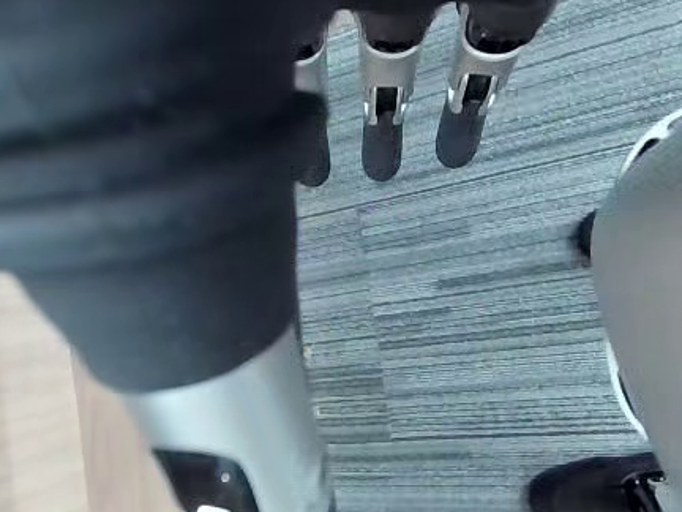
Q: What's the range from the camera to the point at x=389, y=117?
A: 16.9 cm
Q: Estimate the camera's range to the point at x=569, y=247.
A: 55.9 cm
Q: what depth is the point at x=458, y=444 at
A: 58.9 cm
Q: How far does the camera sit from the point at x=455, y=487?
A: 58.6 cm
Q: In terms of depth, which comes first from the camera: the point at x=550, y=301 or the point at x=130, y=473?
A: The point at x=550, y=301
Q: How far into the scene is the point at x=624, y=114, counting from the camera?
A: 54.8 cm
